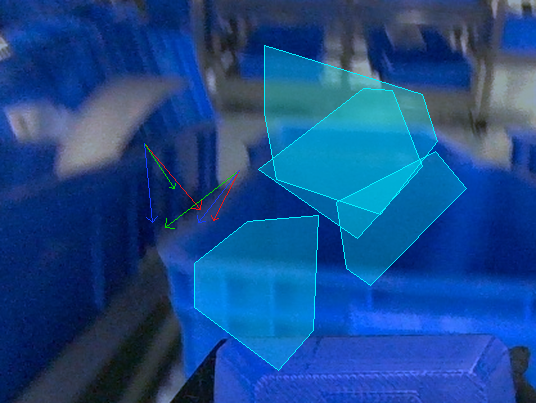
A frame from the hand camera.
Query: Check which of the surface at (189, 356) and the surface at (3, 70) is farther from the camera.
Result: Out of the surface at (189, 356) and the surface at (3, 70), the one further from the camera is the surface at (3, 70).
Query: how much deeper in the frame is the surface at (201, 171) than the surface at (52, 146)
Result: The surface at (201, 171) is farther from the camera than the surface at (52, 146) by 327 mm.
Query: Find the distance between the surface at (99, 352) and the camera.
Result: The surface at (99, 352) sits 469 mm from the camera.
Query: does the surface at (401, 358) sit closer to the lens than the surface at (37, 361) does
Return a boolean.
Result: true
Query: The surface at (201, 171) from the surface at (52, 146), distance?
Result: A string stretched from the surface at (201, 171) to the surface at (52, 146) would measure 359 mm.
